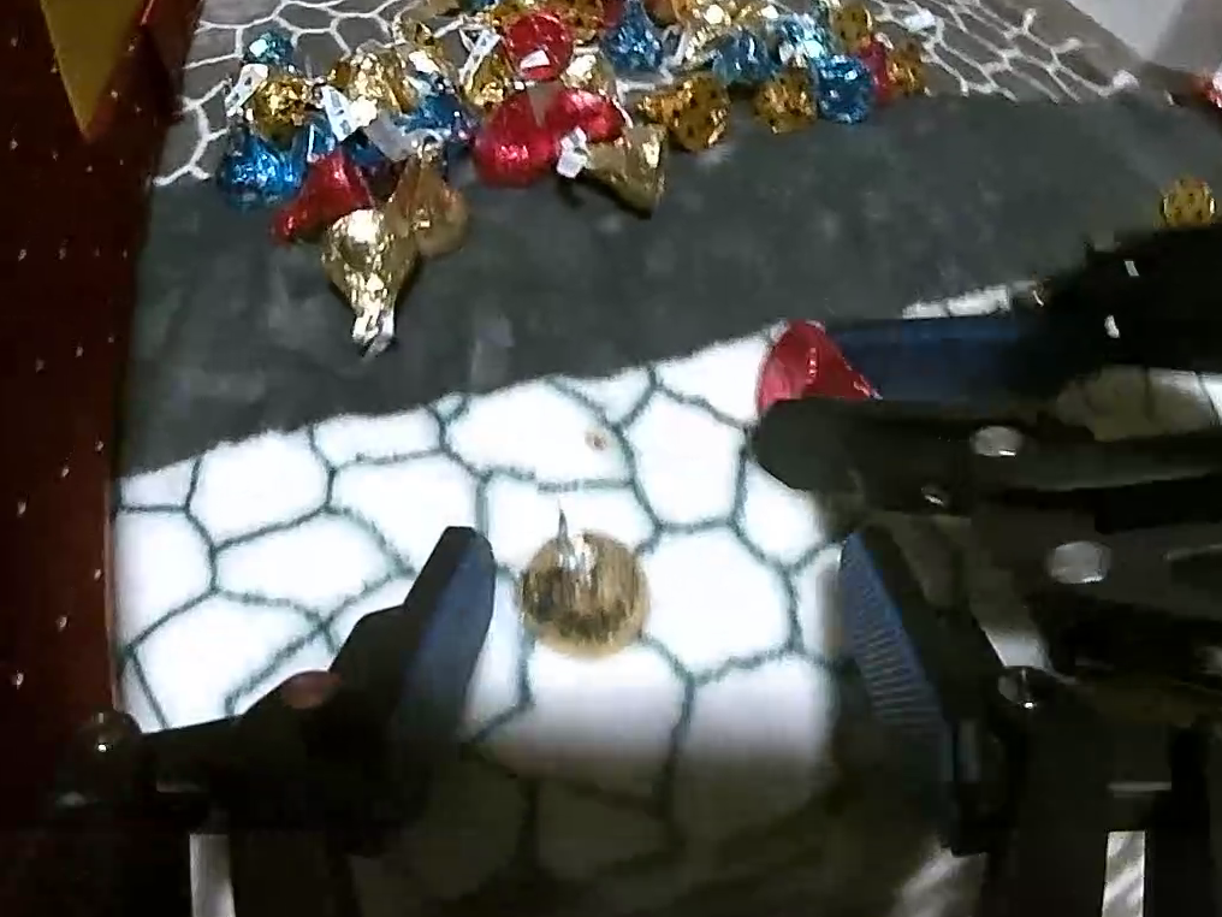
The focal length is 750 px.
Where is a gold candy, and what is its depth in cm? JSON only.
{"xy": [585, 591], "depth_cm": 11.8}
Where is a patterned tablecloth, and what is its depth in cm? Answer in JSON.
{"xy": [672, 296], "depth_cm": 16.7}
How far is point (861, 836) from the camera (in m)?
0.099
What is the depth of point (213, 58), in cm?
21.0
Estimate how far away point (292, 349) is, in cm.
14.2
